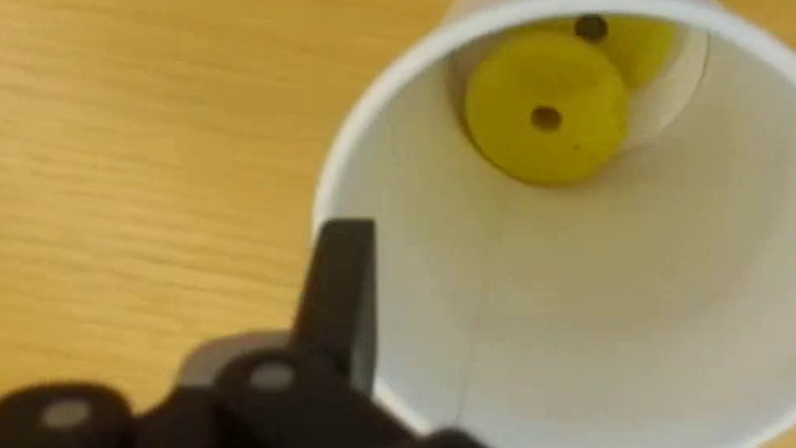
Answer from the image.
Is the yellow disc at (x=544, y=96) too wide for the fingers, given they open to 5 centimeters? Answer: No
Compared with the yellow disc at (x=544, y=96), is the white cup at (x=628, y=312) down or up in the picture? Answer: Down
